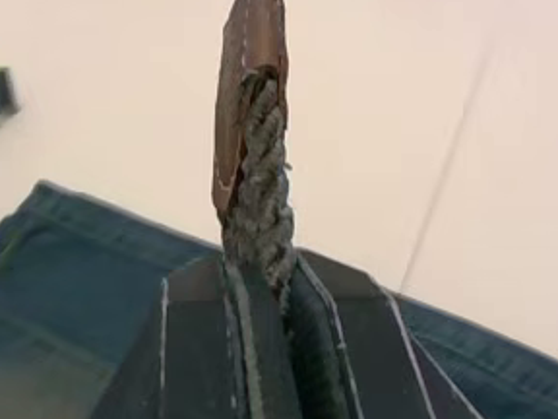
Prompt: need distance the surface at column 500, row 373 to the surface at column 198, row 332
(1) 5.6 centimetres (2) 12.0 centimetres (3) 2.6 centimetres (4) 25.6 centimetres
Response: (4)

Prompt: Depth reading at the surface at column 467, row 214?
(1) 13.7 centimetres (2) 37.3 centimetres (3) 22.6 centimetres
Response: (2)

Prompt: is the surface at column 500, row 373 nearer to camera compared to the surface at column 198, row 332
(1) No (2) Yes
Response: (1)

Prompt: Depth reading at the surface at column 31, row 134?
(1) 31.7 centimetres (2) 49.1 centimetres
Response: (2)

Prompt: the surface at column 485, row 113 or the surface at column 8, row 418 nearer to camera
(1) the surface at column 8, row 418 (2) the surface at column 485, row 113
Response: (1)

Prompt: What depth does the camera see the surface at column 64, row 328 at?
(1) 122.9 centimetres (2) 36.7 centimetres (3) 67.1 centimetres
Response: (2)

Prompt: what is distance between the surface at column 8, row 418 and the surface at column 31, row 134
(1) 45.1 centimetres (2) 21.4 centimetres
Response: (2)

Prompt: If you measured straight from the surface at column 467, row 214 to the surface at column 485, row 113 with a ruler, what would you get?
(1) 7.5 centimetres (2) 11.4 centimetres (3) 4.9 centimetres (4) 17.3 centimetres
Response: (1)

